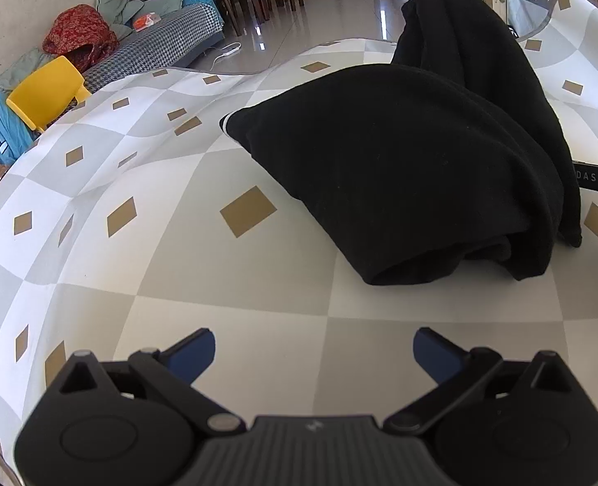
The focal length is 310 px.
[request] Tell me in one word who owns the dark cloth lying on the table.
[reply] Unknown
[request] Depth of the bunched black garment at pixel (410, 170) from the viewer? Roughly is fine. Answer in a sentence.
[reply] The estimated depth of the bunched black garment at pixel (410, 170) from the camera is 0.13 metres.
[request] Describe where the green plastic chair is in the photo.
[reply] The plastic chair is yellow, not green, and it is at the upper left.
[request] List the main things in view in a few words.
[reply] Black cloth, patterned tablecloth, yellow chair, red fabric, gripper
